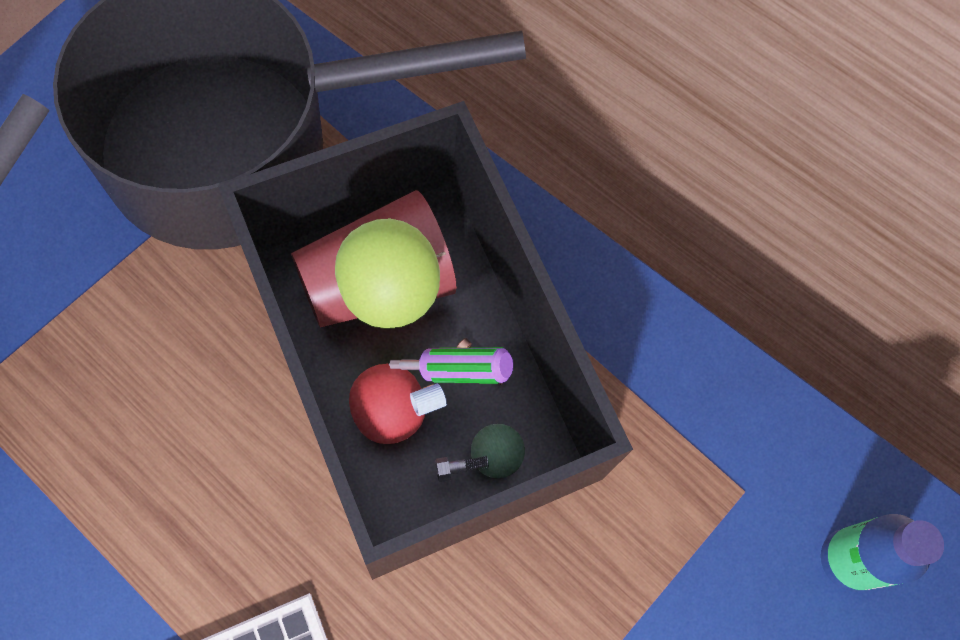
Of pixel (313, 3) and the ball at (499, 450), the lower depth value goes to the ball at (499, 450).
Of the bolt at (458, 466) and pixel (894, 260), the one farther from the camera is pixel (894, 260).
The cap at (428, 399) and the pot at (211, 101) differ in depth, and the closer of them is the cap.
The direct distance between pixel (131, 40) and the pot at (211, 101) works out to 3.3in.
The distance from the camera to pixel (186, 437) is 31.4in.
Behind pixel (906, 527), at a greater camera distance, sits pixel (203, 428), by 4.3in.
Between pixel (131, 40) and pixel (829, 326), the greater distance from the camera belongs to pixel (829, 326).
